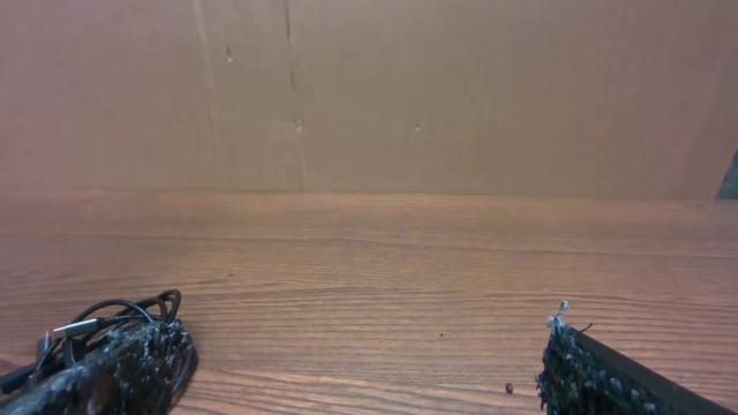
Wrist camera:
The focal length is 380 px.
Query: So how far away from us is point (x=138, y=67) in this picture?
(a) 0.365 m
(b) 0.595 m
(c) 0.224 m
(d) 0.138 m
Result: b
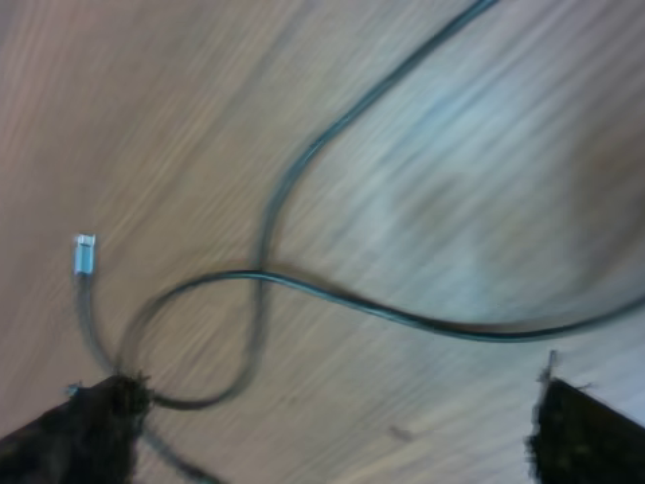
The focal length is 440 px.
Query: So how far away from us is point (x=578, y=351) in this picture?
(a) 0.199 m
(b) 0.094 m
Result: a
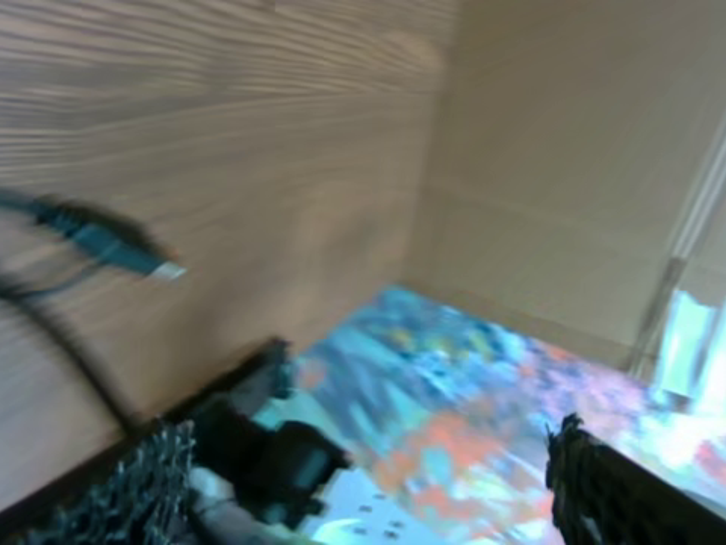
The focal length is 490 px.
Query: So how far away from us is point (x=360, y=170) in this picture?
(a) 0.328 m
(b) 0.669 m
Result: b
